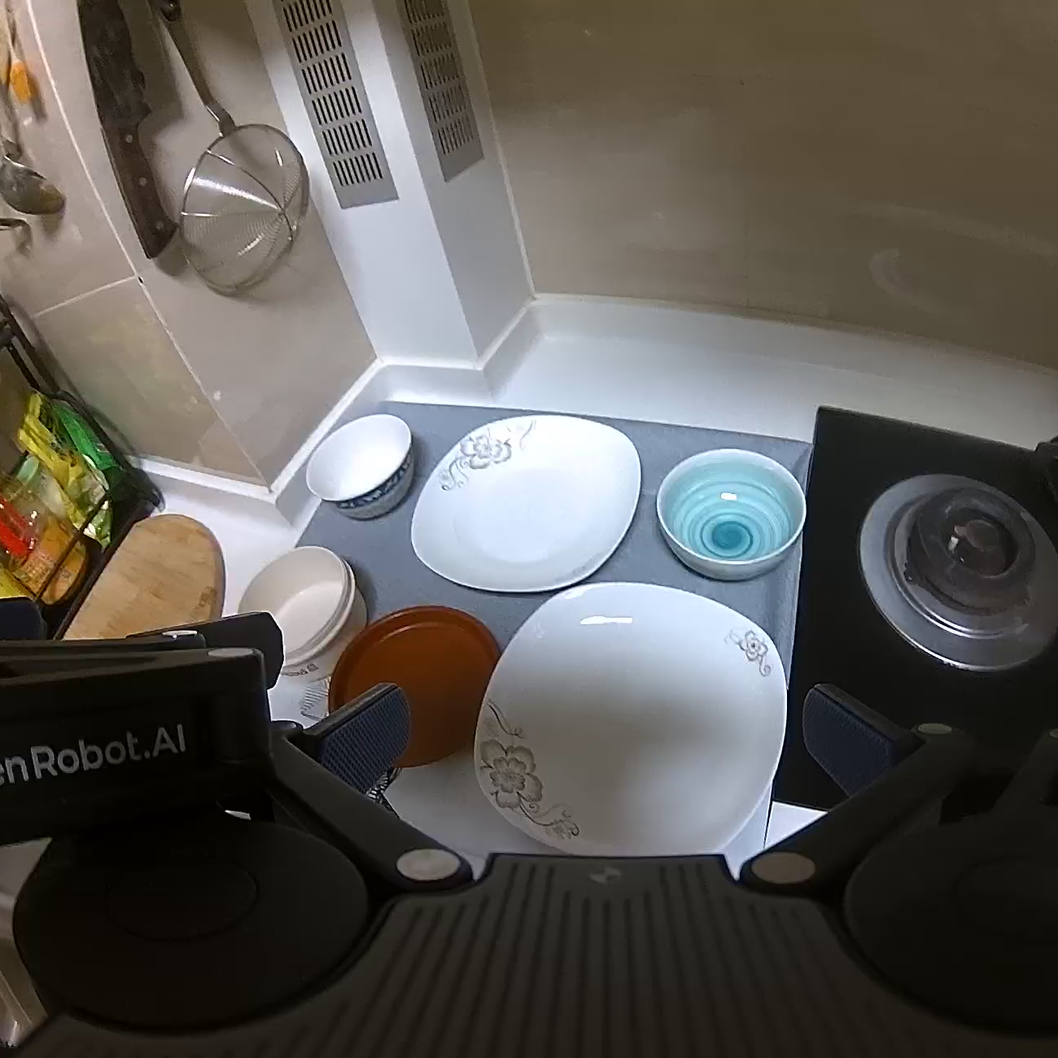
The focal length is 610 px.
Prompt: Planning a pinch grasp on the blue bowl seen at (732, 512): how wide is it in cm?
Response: 12.2 cm.

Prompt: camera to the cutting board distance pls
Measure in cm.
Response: 57.1 cm.

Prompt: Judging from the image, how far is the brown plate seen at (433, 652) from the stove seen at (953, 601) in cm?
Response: 43.1 cm.

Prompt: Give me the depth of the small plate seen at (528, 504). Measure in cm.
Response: 56.4 cm.

